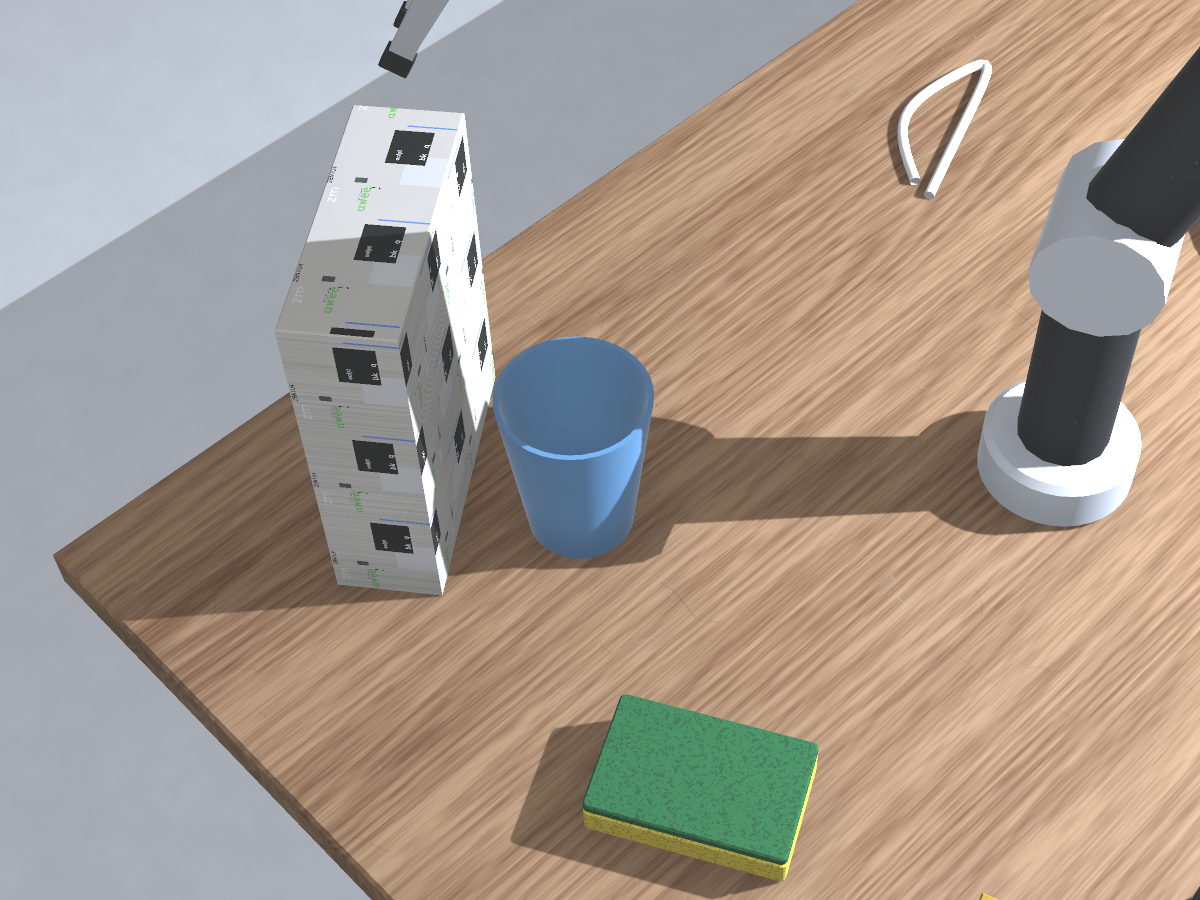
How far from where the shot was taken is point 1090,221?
0.89m

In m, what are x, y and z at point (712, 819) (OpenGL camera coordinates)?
(0.055, -0.180, -0.909)

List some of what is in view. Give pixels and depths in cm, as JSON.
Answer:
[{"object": "box", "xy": [391, 347], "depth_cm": 86.8}, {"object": "sponge", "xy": [701, 786], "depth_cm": 92.0}]

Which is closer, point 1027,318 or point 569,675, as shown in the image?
point 569,675

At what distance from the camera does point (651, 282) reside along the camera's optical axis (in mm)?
1170

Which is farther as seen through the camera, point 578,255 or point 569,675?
point 578,255

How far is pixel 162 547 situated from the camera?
1.05m

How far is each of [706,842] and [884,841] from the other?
92 millimetres

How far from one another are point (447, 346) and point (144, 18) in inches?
70.00

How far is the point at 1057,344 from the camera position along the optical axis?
96.1 cm

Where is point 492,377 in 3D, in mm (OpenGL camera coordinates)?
(-64, 43, -1115)

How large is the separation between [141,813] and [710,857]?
1034 millimetres

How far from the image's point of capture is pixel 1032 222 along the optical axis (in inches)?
46.93

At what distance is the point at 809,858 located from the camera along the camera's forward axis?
3.021 ft

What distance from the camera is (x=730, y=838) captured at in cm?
90.2

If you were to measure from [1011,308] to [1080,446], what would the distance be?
0.16 meters

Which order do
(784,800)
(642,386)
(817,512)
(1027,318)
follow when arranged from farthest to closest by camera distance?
1. (1027,318)
2. (817,512)
3. (642,386)
4. (784,800)

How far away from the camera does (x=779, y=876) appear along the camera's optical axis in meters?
0.91
